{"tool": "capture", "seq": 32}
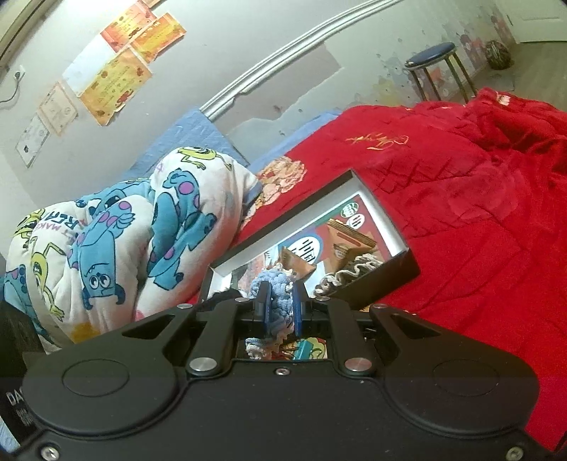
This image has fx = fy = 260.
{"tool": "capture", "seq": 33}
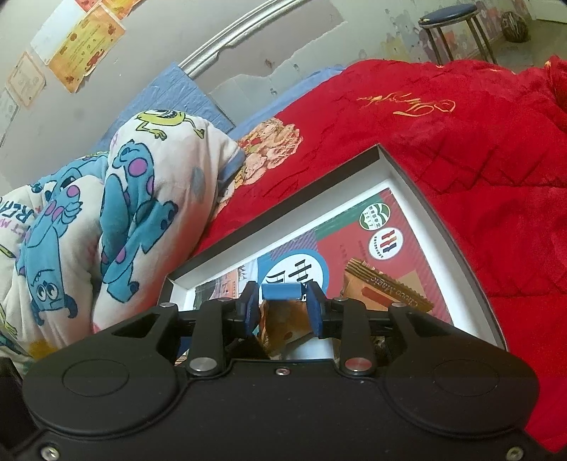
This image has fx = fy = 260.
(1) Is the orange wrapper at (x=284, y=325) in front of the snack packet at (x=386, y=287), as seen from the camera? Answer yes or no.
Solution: No
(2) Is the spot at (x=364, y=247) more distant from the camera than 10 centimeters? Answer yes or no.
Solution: Yes
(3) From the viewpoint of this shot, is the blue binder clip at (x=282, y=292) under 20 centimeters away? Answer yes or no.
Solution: Yes
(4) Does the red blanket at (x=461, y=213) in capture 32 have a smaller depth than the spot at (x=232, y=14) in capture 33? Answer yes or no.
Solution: Yes
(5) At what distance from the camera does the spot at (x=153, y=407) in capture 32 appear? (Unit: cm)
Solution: 3.8
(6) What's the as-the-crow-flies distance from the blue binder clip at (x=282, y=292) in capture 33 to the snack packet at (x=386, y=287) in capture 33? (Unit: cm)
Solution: 5.9
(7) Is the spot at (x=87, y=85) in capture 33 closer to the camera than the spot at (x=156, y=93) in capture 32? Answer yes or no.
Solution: Yes
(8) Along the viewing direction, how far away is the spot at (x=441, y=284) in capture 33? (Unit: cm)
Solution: 14.7
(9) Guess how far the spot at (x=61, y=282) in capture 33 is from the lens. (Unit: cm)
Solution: 33.6
